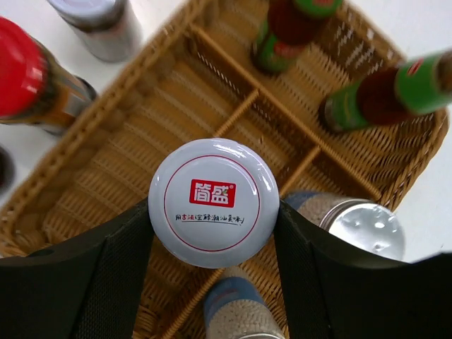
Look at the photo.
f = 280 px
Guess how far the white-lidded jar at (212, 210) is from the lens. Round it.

13 cm

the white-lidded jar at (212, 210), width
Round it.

6 cm

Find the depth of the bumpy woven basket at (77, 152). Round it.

26 cm

